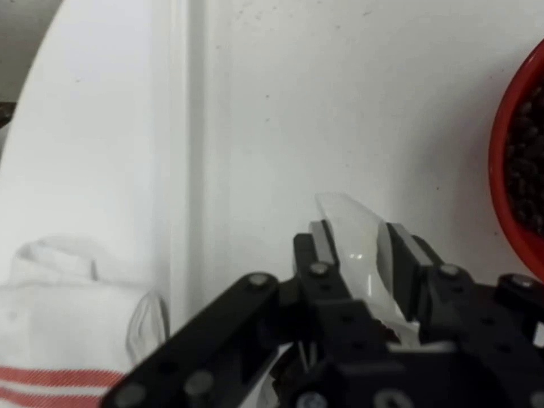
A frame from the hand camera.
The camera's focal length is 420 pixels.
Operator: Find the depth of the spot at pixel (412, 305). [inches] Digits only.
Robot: 5.3
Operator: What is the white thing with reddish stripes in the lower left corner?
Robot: It looks like a folded cloth or towel.
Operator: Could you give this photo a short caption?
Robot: Robot gripper holding something translucent
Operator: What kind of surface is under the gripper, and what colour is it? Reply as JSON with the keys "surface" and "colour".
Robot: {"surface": "smooth, flat surface with a few dark specks", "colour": "white"}
